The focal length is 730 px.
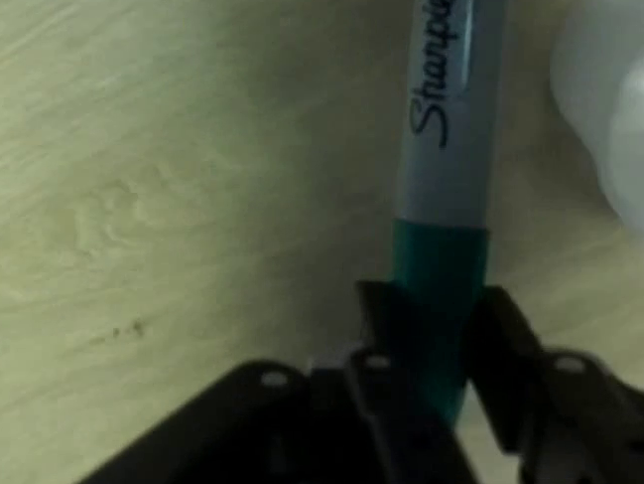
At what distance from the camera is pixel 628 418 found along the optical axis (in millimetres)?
106

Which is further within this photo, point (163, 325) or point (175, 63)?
point (163, 325)

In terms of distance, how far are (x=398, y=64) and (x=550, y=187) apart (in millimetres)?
94

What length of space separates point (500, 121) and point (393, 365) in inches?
8.21

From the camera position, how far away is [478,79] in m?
0.152

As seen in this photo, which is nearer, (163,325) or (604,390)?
(604,390)

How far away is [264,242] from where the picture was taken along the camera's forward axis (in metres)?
0.319

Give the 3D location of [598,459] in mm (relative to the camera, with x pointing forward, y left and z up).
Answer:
(96, -36, -28)

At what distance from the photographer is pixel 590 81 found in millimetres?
277

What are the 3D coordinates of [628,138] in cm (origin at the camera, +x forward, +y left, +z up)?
(32.0, -13.1, 4.4)

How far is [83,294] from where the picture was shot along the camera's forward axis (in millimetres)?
316

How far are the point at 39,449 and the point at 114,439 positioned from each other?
3.7 centimetres

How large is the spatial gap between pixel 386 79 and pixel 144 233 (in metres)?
0.119

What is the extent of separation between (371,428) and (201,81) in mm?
207

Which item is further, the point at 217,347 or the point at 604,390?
the point at 217,347

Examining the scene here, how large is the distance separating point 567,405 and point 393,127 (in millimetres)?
203

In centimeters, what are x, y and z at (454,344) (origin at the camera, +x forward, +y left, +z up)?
(15.8, -2.9, -2.2)

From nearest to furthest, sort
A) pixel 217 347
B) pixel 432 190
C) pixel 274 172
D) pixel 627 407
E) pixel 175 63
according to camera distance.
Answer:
1. pixel 627 407
2. pixel 432 190
3. pixel 175 63
4. pixel 274 172
5. pixel 217 347

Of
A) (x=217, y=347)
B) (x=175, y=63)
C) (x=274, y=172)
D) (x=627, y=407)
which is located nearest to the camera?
(x=627, y=407)

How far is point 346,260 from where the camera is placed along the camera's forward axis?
0.332 metres

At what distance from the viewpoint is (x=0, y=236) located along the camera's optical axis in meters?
0.296

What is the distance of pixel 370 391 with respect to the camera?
0.117 meters

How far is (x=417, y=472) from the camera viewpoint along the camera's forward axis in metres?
0.091
